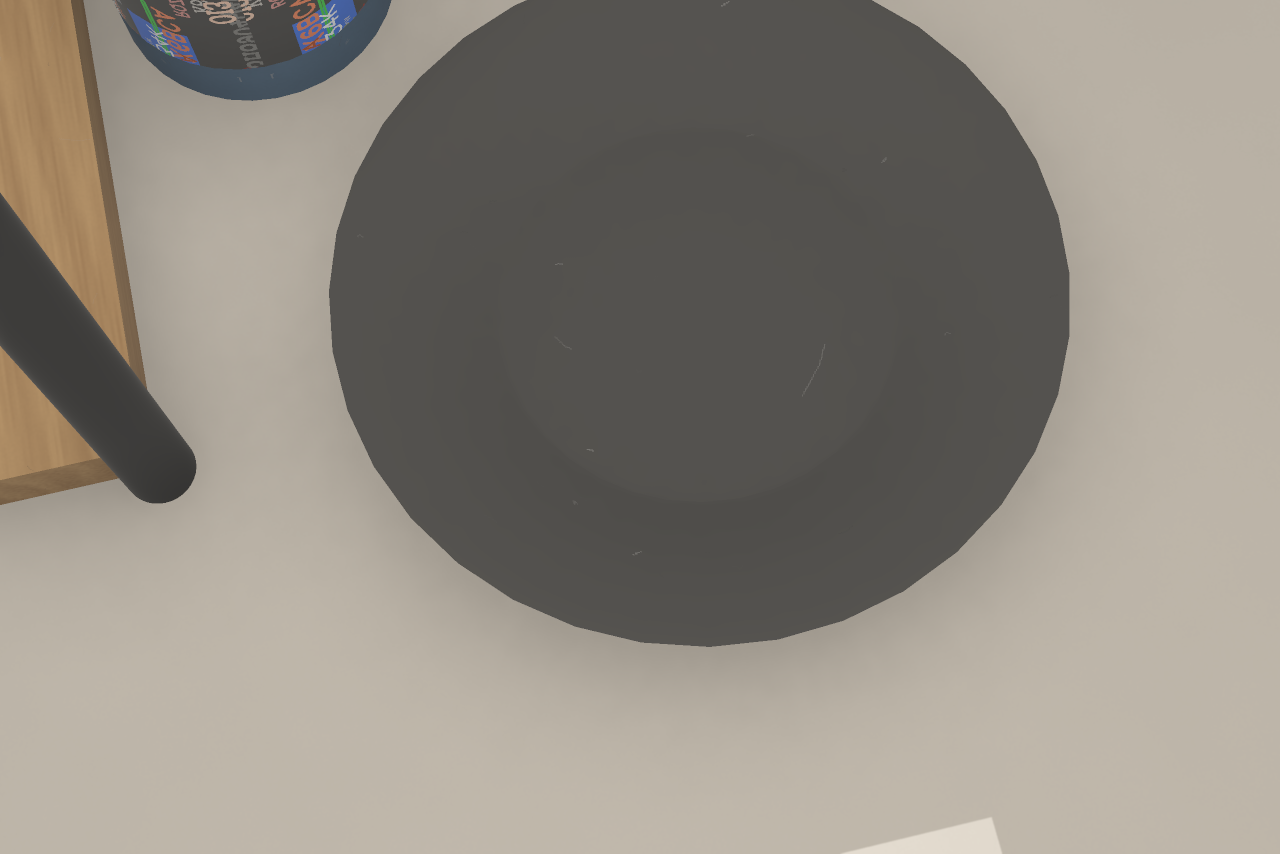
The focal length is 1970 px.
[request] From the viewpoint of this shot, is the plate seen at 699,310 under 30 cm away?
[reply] no
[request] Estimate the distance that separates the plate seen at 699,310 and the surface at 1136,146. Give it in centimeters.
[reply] 10.9
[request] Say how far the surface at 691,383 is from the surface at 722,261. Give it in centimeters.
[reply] 3.0
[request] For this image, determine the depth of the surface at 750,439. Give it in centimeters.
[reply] 42.8
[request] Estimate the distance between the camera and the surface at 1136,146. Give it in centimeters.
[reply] 45.3
